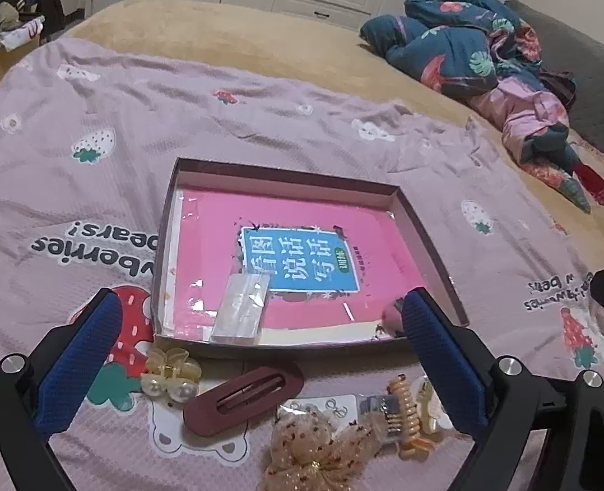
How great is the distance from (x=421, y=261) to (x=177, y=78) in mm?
523

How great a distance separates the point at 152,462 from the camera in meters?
0.192

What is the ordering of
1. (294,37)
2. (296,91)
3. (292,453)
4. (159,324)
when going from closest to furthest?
(292,453) < (159,324) < (296,91) < (294,37)

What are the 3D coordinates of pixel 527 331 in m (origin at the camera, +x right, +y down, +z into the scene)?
(0.304, 0.124, 0.382)

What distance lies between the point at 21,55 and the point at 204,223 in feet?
5.109

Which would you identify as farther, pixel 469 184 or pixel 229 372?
pixel 469 184

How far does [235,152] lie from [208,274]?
8.08 inches

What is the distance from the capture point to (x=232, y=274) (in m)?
0.325

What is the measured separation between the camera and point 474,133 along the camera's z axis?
2.580 ft

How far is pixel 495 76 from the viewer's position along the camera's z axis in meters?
0.968

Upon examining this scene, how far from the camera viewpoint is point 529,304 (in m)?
0.424

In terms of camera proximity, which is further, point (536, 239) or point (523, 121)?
point (523, 121)

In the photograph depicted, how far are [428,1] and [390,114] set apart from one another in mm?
933

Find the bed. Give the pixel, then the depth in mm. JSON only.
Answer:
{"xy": [317, 66], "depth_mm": 893}

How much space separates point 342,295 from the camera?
0.356 metres

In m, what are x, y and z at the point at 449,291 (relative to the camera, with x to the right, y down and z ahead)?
(0.168, 0.056, 0.366)

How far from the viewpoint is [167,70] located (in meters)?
0.579

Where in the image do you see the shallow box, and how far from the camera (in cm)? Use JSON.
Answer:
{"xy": [393, 241], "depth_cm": 44.4}

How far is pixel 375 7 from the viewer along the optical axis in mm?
2234
